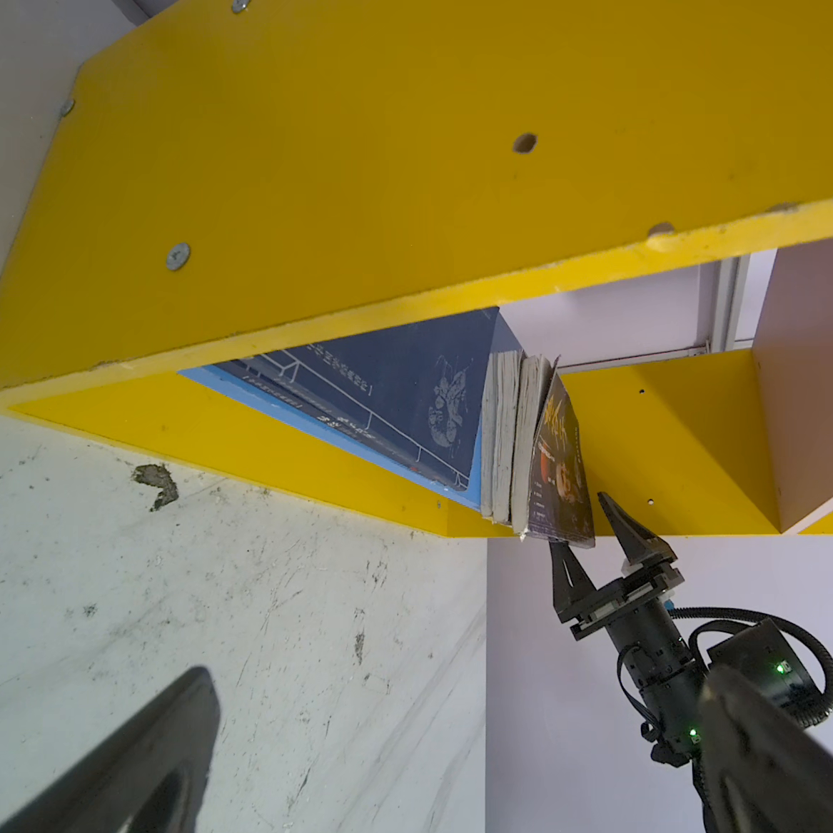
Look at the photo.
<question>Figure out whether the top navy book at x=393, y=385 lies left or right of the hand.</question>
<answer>left</answer>
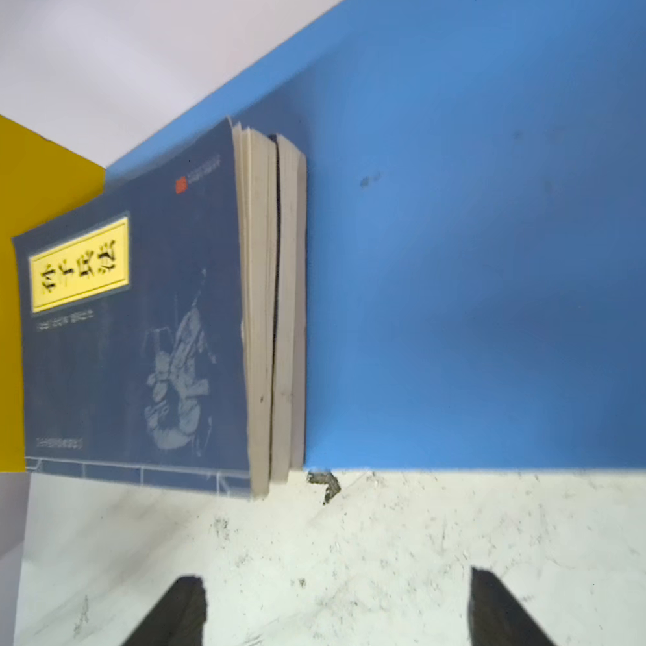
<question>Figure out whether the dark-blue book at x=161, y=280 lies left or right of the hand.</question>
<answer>left</answer>
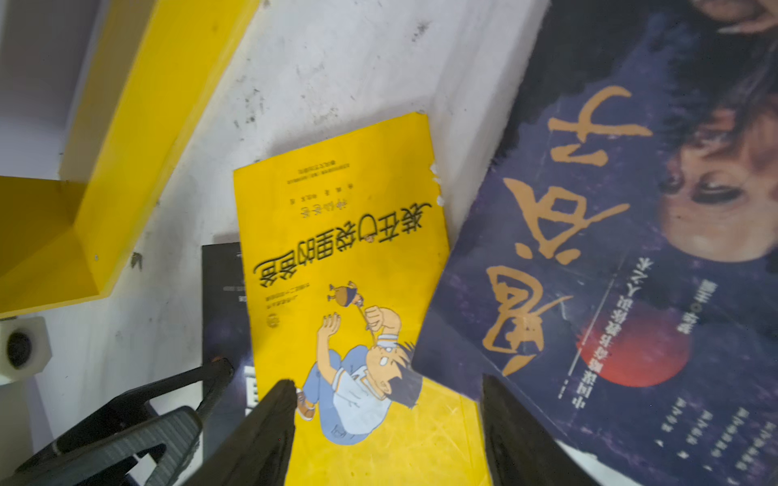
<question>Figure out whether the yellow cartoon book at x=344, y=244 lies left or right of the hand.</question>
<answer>left</answer>
